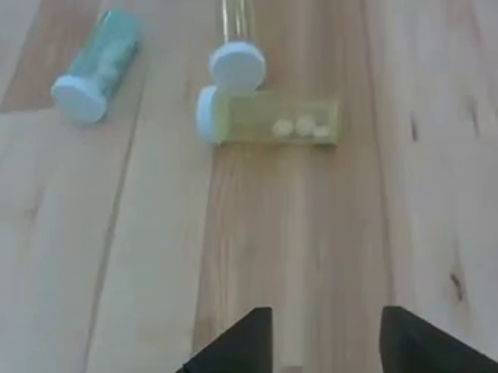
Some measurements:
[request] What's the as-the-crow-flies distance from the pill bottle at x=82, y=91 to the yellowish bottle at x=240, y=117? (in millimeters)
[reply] roughly 82 mm
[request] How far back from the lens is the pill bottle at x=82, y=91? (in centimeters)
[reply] roughly 24.2 cm
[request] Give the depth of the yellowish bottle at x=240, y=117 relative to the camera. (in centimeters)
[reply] roughly 22.9 cm
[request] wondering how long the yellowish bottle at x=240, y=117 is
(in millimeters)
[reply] roughly 64 mm
